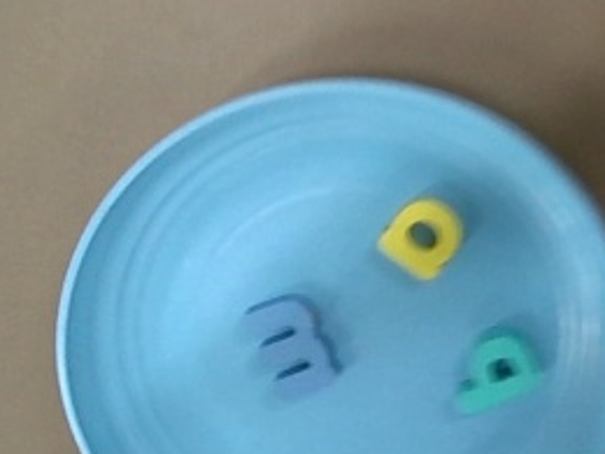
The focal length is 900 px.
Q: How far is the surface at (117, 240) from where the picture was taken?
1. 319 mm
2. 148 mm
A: 1
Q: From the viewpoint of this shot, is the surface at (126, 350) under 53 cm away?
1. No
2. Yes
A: 2
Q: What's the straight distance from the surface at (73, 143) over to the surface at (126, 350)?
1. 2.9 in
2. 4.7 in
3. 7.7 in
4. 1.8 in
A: 1
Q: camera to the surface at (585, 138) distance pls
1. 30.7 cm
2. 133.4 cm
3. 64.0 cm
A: 1
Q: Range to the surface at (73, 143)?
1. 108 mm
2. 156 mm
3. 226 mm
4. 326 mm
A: 4
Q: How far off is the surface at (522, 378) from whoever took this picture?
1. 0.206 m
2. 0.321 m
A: 2
